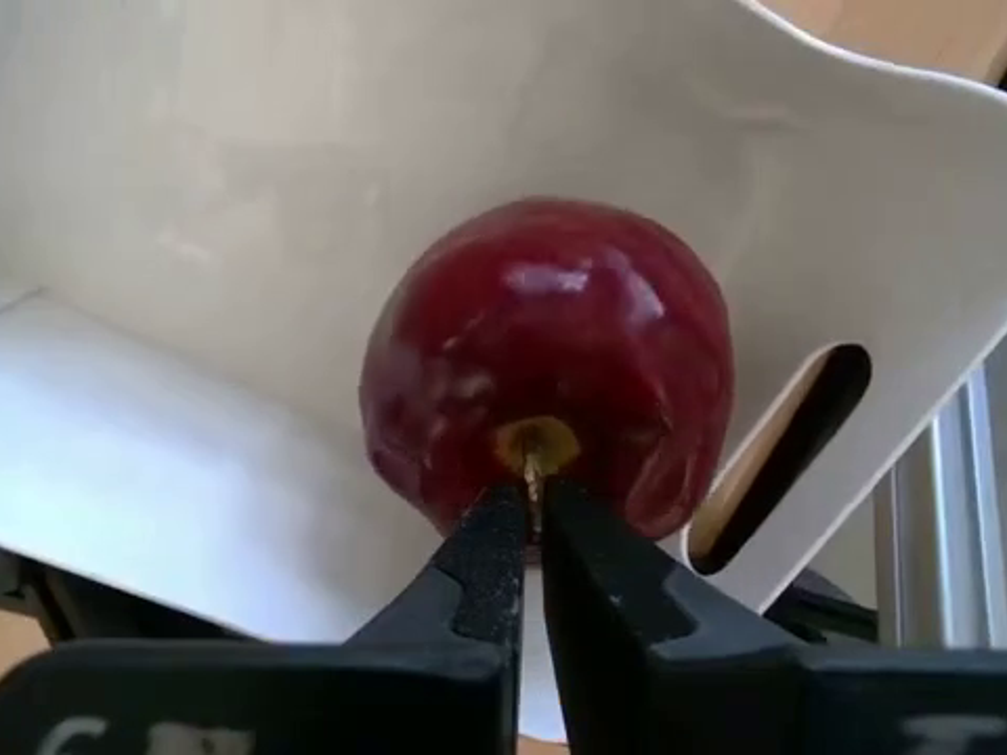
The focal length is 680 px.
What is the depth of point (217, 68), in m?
0.158
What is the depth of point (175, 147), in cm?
16.4
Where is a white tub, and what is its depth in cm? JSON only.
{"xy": [206, 250], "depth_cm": 17.2}
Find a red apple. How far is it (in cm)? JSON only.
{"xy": [552, 334], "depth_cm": 9.8}
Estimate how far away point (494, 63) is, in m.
0.160
